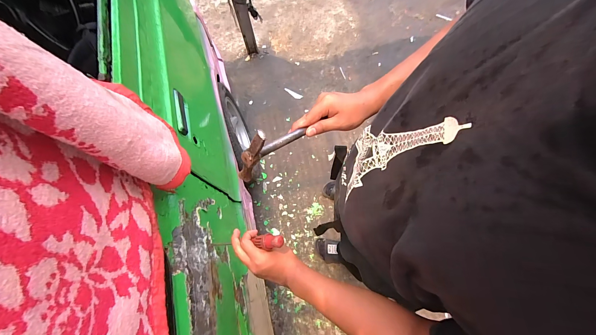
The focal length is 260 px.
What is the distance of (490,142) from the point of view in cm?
18.4

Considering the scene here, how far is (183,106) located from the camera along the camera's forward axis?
2.045 feet

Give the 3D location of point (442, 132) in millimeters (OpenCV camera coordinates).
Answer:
(129, -31, 229)

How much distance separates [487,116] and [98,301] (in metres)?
0.420

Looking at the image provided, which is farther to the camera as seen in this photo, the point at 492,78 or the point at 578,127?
the point at 492,78

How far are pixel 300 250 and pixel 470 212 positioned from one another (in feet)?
3.880

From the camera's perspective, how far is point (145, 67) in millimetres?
550

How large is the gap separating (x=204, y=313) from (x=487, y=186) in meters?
0.482

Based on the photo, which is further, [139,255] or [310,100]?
[310,100]

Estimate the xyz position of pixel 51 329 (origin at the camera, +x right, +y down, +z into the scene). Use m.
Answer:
(-0.230, 0.151, 0.238)

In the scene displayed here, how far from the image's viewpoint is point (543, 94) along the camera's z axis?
0.157 metres

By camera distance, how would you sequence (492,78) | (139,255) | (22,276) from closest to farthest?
(492,78)
(22,276)
(139,255)

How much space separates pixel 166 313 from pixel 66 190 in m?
0.213

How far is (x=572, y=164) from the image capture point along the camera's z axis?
0.141 m

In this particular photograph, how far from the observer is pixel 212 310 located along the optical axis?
49.3cm

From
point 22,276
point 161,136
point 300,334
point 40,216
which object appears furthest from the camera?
point 300,334

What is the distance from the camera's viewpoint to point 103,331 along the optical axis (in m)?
0.281

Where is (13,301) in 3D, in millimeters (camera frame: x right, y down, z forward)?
(-244, 115, 219)

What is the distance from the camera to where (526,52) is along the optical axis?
0.171 metres

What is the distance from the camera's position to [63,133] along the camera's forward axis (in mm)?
261

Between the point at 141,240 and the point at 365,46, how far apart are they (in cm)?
182.4

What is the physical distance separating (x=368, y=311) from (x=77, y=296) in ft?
1.189

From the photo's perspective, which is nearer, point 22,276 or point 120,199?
point 22,276
